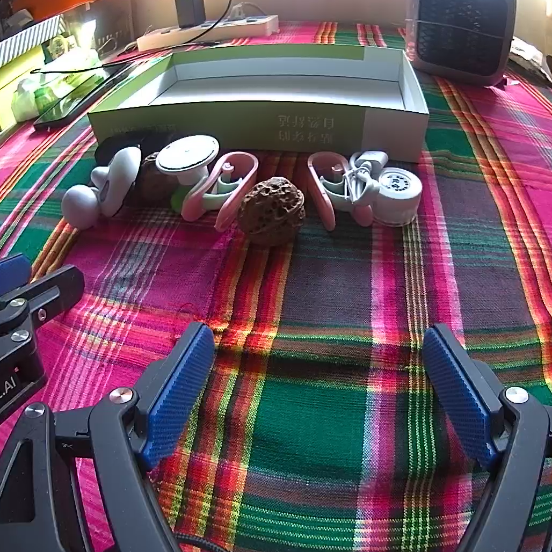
How wide should I open the fingers to get around the walnut located at (271, 215)?
A) 93 mm B) 53 mm C) 31 mm
C)
Depth of the small white cap located at (397, 205) from the viewer?
A) 291 mm B) 152 mm C) 79 mm D) 41 mm
B)
Which one is closer up, the box located at (355, 110) or the walnut located at (271, 215)?
A) the walnut B) the box
A)
Any idea how far the walnut located at (271, 215) is from the small white cap located at (397, 205)?
A) 101 mm B) 59 mm
B)
How wide is the small white cap located at (397, 205), so I know how far to open the claw?
A) 37 mm B) 20 mm
B)
